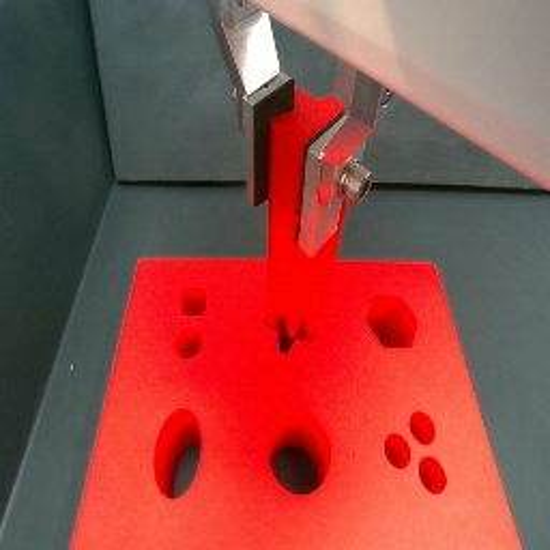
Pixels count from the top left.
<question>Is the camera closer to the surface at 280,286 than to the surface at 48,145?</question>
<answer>Yep.</answer>
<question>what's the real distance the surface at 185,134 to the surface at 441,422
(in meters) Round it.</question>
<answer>0.30 metres.</answer>
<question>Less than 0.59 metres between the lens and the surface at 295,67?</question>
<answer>Yep.</answer>
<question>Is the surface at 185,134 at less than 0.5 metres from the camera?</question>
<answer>Yep.</answer>
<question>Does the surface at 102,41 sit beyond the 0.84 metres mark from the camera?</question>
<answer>Nope.</answer>
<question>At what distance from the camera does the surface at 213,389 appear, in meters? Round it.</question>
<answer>0.21 metres.</answer>
